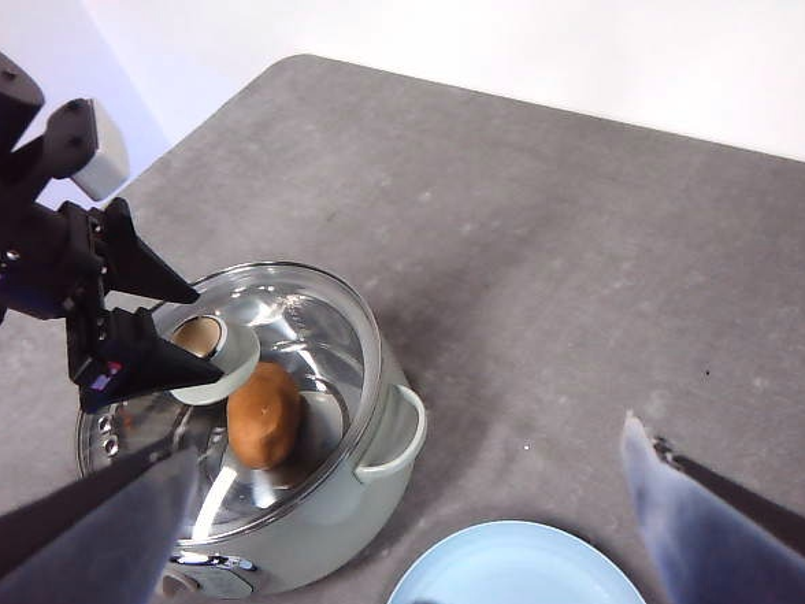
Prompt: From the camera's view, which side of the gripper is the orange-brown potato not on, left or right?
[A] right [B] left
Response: [A] right

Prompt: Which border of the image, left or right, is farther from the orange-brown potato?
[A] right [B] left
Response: [A] right

